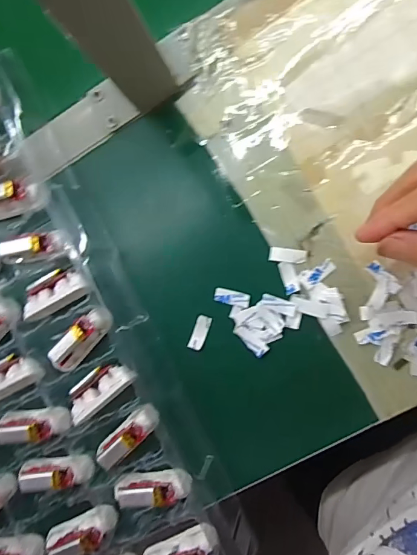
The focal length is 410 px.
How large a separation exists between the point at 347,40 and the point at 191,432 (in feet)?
1.058

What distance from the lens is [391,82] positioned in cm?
30.3

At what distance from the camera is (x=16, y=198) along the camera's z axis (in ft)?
1.086

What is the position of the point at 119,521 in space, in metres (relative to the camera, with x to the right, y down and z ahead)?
(-0.073, 0.199, 0.336)

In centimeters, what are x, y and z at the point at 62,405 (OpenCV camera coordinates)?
(-11.8, 10.4, 33.4)

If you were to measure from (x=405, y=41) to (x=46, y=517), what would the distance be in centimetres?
46.1

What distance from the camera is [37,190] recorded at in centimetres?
33.5

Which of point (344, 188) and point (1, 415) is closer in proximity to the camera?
point (344, 188)

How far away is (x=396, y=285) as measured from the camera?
29.6 cm

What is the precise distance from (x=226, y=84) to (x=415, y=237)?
188mm

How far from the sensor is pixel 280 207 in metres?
0.318

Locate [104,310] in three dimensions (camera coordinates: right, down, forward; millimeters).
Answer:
(-84, 27, 332)

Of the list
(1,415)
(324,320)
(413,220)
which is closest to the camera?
(413,220)

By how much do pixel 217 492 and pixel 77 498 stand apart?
111mm

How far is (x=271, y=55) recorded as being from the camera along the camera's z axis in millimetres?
316

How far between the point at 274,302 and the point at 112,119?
0.198m

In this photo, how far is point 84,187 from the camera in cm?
33.9

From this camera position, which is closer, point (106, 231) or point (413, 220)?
point (413, 220)

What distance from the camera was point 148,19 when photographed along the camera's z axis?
43.5 centimetres

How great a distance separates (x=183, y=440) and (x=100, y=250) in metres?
0.165

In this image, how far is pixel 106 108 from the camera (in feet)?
1.097

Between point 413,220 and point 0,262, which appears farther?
point 0,262

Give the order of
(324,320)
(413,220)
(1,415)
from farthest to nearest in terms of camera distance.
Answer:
(1,415), (324,320), (413,220)
